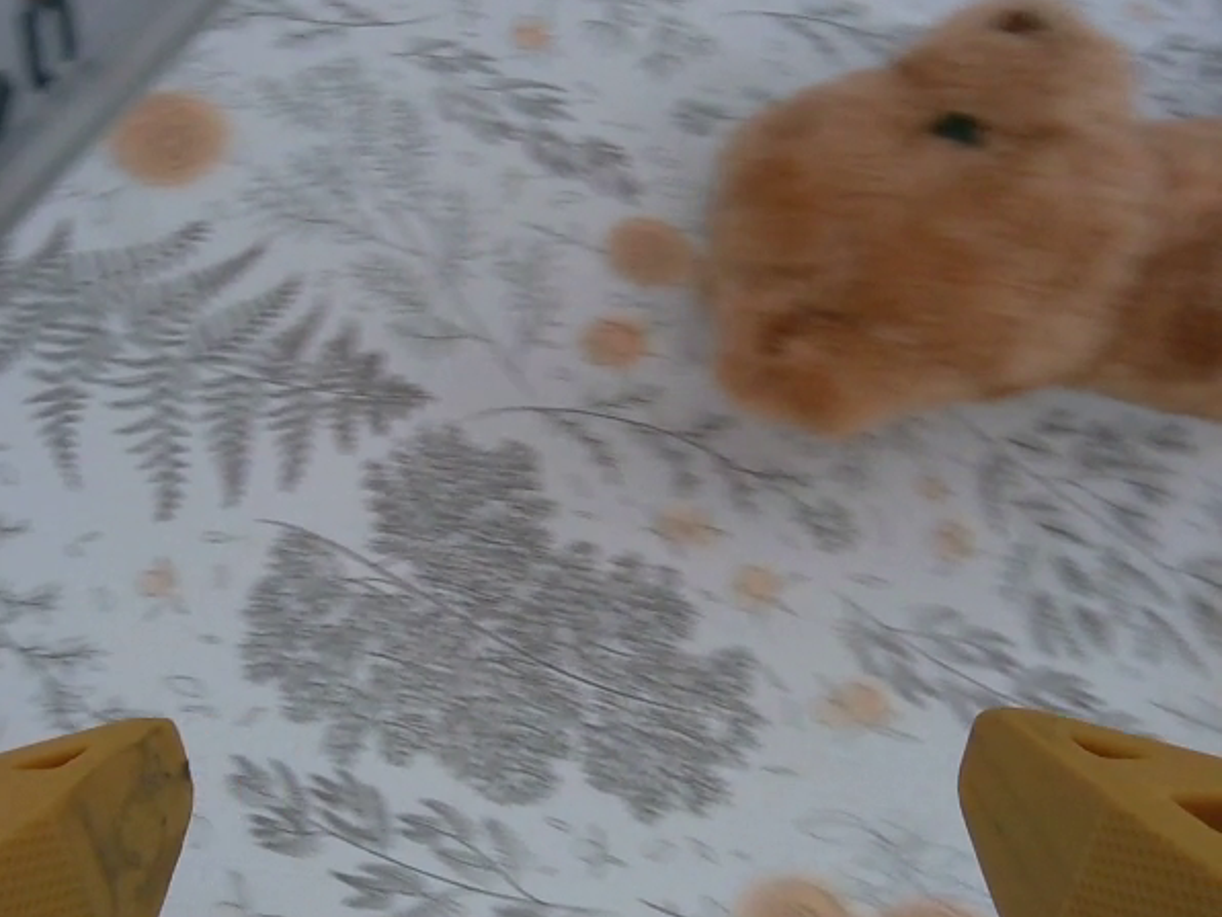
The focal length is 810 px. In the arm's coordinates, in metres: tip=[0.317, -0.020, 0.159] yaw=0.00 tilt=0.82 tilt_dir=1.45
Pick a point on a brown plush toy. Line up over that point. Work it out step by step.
Brown plush toy: at (960, 220)
Spot straight below the gripper: (513, 764)
Gap right in the picture ≈ 0.109 m
Gap up in the picture ≈ 0.127 m
Picture right, in the arm's axes = (cos(yaw), sin(yaw)) = (cos(0.00), sin(0.00)) = (1.000, 0.000)
Picture up, in the arm's axes = (-sin(yaw), cos(yaw)) = (0.000, 1.000)
Move = gap right × picture right + gap up × picture up = 0.109 × (1.000, 0.000) + 0.127 × (0.000, 1.000) = (0.109, 0.127) m
Goal = tip + move = (0.317, -0.020) + (0.109, 0.127) = (0.426, 0.107) m
Distance to move = √(0.109² + 0.127²) = 0.167 m
Already lined up (within 0.02 m)? 0.167 ≥ 0.02, so no
